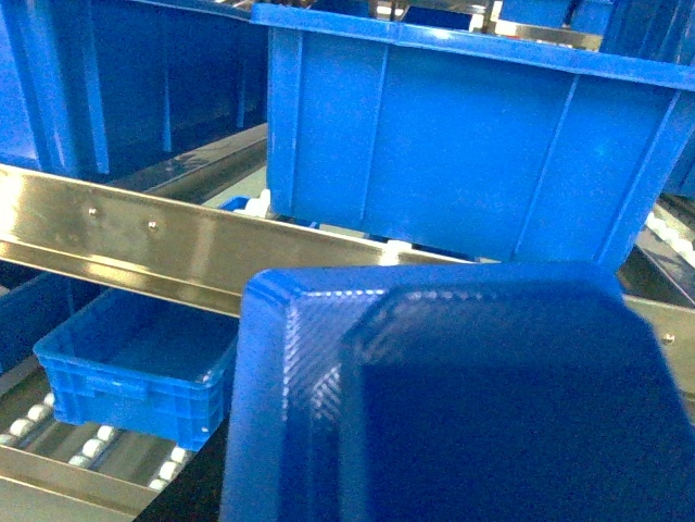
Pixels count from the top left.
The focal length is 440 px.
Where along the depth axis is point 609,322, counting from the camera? Around 2.8 inches.
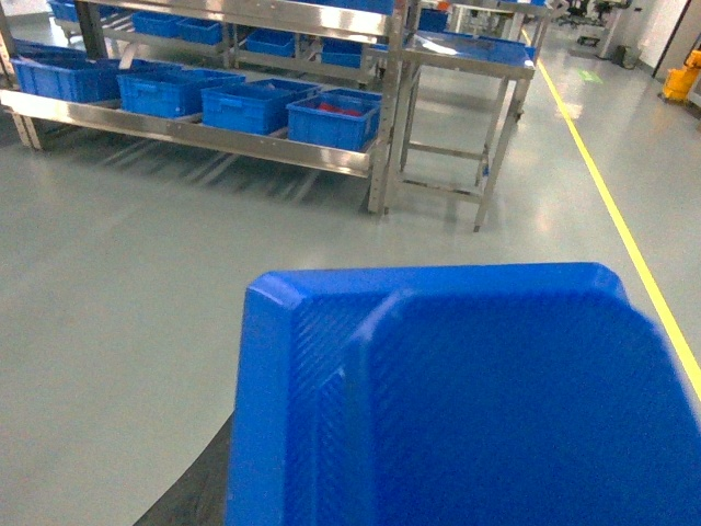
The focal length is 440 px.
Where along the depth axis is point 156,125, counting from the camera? Around 81.4 inches.
